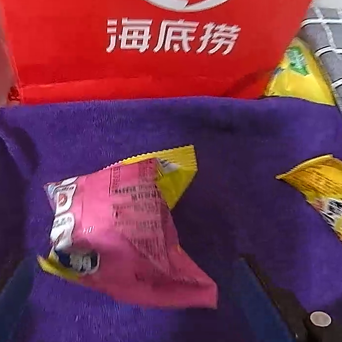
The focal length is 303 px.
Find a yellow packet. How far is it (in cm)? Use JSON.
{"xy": [331, 190], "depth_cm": 20.5}
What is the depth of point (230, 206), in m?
0.23
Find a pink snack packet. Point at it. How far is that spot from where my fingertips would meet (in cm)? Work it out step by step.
Where the fingertips would meet: pixel (133, 255), depth ≈ 13.1 cm
Pink snack packet: pixel (124, 224), depth ≈ 14.8 cm
Forward = object depth - fingertip depth = 14.8 - 13.1 = 1.7 cm
Right of the fingertips ≈ -0.4 cm
Down from the fingertips ≈ -1.1 cm
Distance = sqrt(forward^2 + right^2 + down^2) = sqrt(1.7^2 + (-0.4)^2 + (-1.1)^2) = 2.1 cm
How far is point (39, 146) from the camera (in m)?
0.22
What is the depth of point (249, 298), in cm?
9.2
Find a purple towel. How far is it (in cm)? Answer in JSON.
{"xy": [237, 141], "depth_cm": 25.7}
